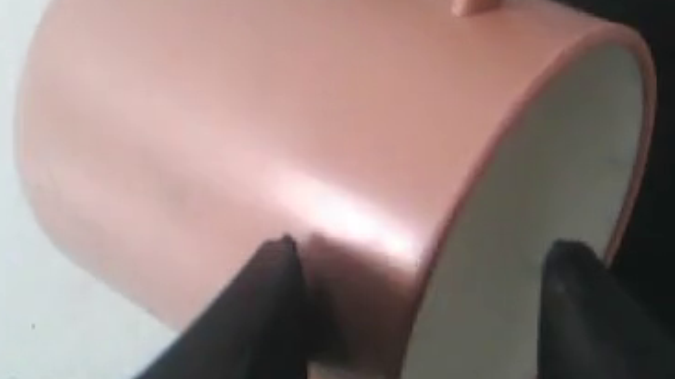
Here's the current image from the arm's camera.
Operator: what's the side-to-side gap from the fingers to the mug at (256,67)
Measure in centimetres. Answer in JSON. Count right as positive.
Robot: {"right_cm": -2.4}
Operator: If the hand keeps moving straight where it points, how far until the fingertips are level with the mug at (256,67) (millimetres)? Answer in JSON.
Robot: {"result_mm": 17}
